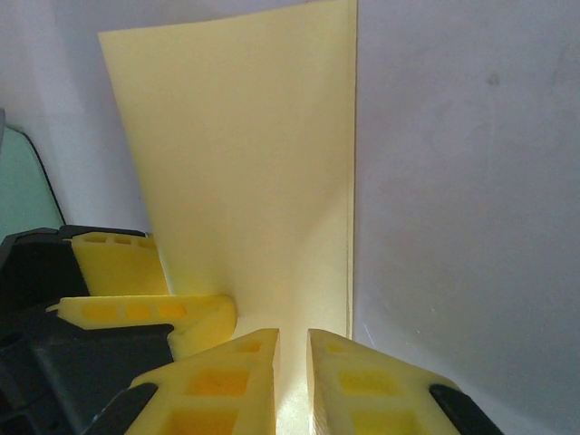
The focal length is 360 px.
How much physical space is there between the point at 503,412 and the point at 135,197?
19.1 cm

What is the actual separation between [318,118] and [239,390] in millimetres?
62

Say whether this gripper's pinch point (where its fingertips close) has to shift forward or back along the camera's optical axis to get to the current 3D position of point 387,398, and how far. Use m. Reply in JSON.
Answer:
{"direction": "back", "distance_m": 0.034}

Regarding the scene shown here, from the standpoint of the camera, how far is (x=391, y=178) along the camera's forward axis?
0.079m

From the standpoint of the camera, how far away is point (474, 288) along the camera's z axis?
2.94 inches

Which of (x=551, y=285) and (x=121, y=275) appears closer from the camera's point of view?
(x=551, y=285)

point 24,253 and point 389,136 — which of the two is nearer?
point 389,136

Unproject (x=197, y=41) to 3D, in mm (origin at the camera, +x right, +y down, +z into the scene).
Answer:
(-27, -53, 107)

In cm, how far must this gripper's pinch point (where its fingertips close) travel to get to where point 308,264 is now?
2.6

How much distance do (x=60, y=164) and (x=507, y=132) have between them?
34.7cm

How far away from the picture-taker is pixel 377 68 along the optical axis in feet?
0.237

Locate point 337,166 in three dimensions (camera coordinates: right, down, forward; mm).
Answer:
(12, -13, 88)

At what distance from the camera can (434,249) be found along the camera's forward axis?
0.256 feet

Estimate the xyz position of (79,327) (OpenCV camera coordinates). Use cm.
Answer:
(-6.6, 3.5, 11.1)

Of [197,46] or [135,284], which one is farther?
[135,284]

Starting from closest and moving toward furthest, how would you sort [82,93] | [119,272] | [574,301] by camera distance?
[574,301] → [119,272] → [82,93]

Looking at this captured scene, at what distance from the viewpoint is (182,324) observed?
120mm

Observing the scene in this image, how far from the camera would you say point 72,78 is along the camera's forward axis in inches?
8.17

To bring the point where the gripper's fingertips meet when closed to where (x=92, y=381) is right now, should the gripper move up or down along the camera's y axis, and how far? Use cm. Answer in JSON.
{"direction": "down", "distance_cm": 1.9}

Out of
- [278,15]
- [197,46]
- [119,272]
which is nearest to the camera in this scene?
[278,15]

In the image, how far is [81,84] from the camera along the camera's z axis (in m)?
0.201

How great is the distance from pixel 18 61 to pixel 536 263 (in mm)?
369

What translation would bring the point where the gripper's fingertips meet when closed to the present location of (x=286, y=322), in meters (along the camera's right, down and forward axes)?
(-0.002, 0.004, 0.034)

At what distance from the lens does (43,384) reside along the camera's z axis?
111 mm

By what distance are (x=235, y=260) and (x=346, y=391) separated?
79 mm

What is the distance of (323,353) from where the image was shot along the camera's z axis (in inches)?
2.96
